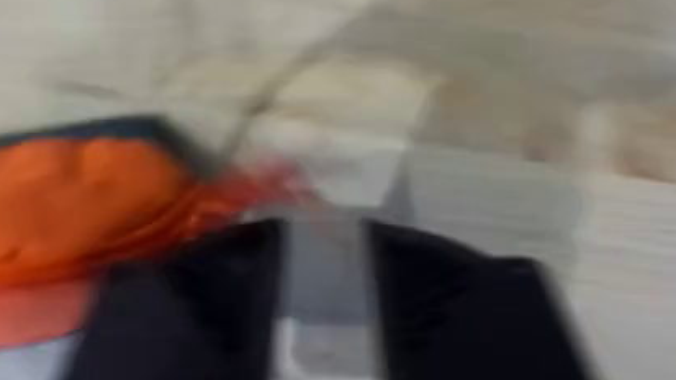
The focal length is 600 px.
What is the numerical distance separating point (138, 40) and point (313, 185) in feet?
0.31

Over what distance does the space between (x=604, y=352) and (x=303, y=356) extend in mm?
123

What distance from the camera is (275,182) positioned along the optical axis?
248 millimetres

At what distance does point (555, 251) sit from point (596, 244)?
16 mm

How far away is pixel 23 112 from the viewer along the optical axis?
10.03 inches

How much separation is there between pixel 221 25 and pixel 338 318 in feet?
0.43

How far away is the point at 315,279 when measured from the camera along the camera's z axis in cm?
25.2

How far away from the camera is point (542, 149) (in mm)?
235

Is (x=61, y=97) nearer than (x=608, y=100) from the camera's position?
No

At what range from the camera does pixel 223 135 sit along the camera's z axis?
247 millimetres

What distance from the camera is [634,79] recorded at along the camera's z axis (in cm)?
22.7

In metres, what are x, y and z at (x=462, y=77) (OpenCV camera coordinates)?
(0.048, -0.044, 0.234)

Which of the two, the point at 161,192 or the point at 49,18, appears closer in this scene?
the point at 161,192

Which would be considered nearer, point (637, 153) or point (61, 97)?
point (637, 153)

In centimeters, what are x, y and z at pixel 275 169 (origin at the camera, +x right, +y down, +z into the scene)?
(-2.6, -0.9, 24.7)

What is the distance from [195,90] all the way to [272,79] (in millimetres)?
33

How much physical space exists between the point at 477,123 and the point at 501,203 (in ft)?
0.11

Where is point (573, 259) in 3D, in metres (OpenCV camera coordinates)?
(0.093, 0.027, 0.240)

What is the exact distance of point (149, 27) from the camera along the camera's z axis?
0.798ft

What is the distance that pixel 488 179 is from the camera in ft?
0.78

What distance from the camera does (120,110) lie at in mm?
250
